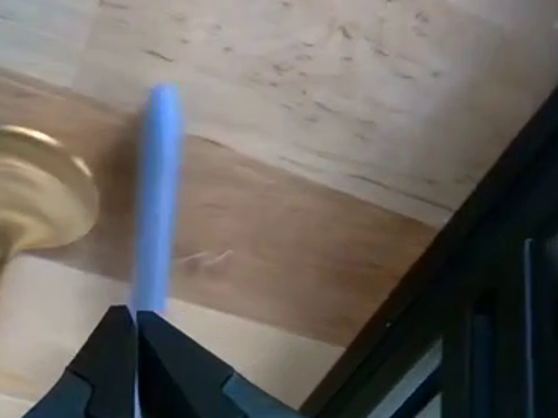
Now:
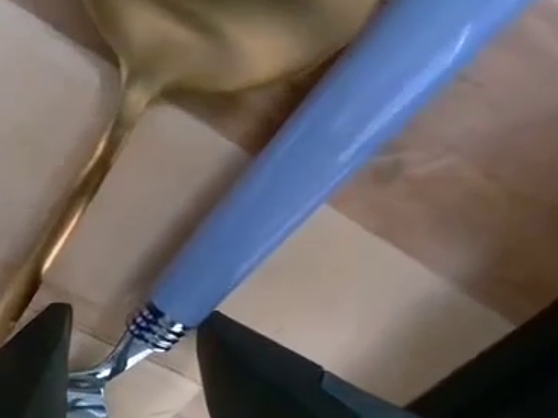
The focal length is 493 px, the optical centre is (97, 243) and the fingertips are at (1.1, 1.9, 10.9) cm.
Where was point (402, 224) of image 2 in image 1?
[219, 296]
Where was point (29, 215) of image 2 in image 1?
out of view
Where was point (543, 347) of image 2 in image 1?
[360, 361]
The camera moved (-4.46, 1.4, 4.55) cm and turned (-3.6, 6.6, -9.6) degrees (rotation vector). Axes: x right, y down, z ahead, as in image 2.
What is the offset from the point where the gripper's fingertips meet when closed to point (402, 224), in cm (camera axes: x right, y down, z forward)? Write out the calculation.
Match in image 1: (219, 296)
Lens distortion: small
Without the rotation = (219, 296) rotated by (3.6, -6.6, 9.6) degrees = (152, 279)
Disparity in x = 152 - 402 = -250 px
Pixels from centre = 152 - 97 = 55 px
Depth = (focal length * move right - pixels from centre * move ahead) / disparity = (493 * (-4.46) - 55 * 4.55) / (-250) = (-2198.78 - 250.25) / (-250) = -2449.03 / (-250) = 9.8 cm
Right of the camera = (x - centre x) * depth / focal length = (402 - 97) * 9.8 / 493 = 6.1 cm
Down from the camera = (y - centre y) * depth / focal length = (224 - 243) * 9.8 / 493 = -0.4 cm
Offset = (right, down, depth) - fingertips = (6.1, -0.4, 9.8) - (1.1, 1.9, 10.9) = (5.0, -2.3, -1.1) cm
Would the fingertips close on that exact spot? no
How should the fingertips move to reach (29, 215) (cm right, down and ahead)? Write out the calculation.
Match in image 1: out of view, so can't triangulate
Estimated depth: about 9.1 cm
Right of the camera = (x - centre x) * depth / focal length = (29 - 97) * 9.1 / 493 = -1.3 cm
Down from the camera = (y - centre y) * depth / focal length = (215 - 243) * 9.1 / 493 = -0.5 cm
Offset = (right, down, depth) - fingertips = (-1.3, -0.5, 9.1) - (1.1, 1.9, 10.9) = (-2.4, -2.4, -1.8) cm
Would the fingertips close on that exact spot? no
